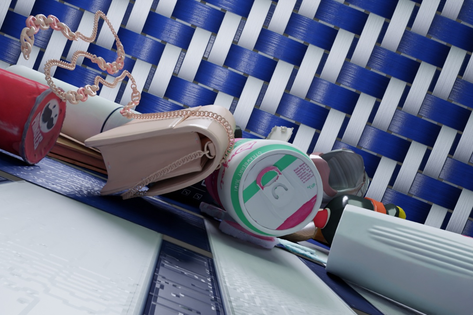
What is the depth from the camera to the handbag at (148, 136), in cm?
36.8
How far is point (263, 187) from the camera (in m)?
0.376
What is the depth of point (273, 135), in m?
0.621
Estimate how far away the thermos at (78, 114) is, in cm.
53.7
